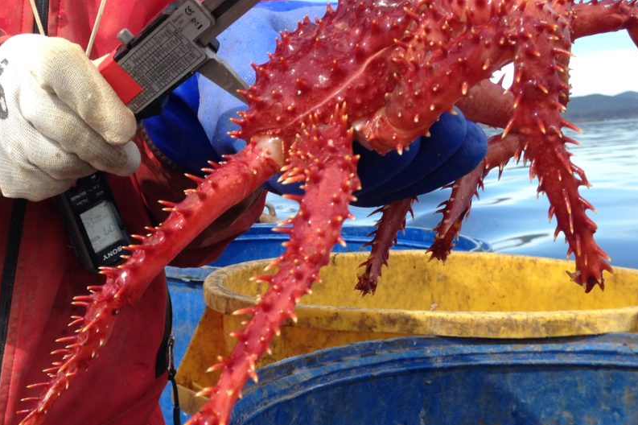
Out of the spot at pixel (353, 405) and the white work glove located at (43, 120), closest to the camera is the white work glove located at (43, 120).
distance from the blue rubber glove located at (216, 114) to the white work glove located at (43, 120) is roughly 5 inches
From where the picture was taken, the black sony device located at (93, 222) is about 22 inches away.
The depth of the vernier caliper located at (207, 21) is 20 inches.
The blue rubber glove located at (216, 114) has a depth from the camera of 23 inches.
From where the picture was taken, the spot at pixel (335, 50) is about 22 inches away.
